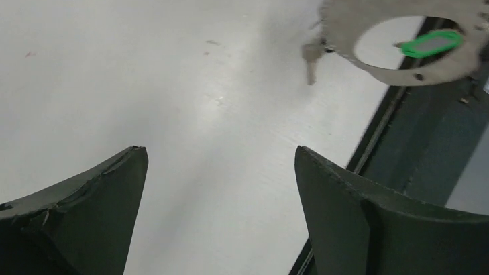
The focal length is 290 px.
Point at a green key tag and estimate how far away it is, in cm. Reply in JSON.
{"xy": [441, 40], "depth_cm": 23.3}
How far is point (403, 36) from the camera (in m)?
0.391
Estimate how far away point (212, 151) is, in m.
0.362
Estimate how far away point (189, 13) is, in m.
0.359
